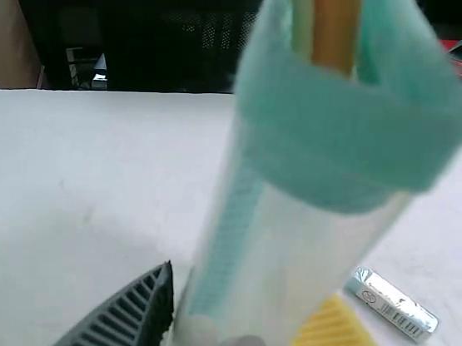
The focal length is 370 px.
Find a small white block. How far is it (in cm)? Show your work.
Pixel: (391, 305)
Edge pixels: (383, 317), (401, 292)
Size in pixels = √((401 − 383)² + (317 − 292)²) = 31 px
Physical size ≈ 2.2 cm
Distance from the camera = focal length × physical size / size in pixels = 370 × 2.2 / 31 = 26.3 cm
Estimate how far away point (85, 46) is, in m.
1.50
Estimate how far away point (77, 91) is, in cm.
44.4
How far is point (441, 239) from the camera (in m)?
0.32
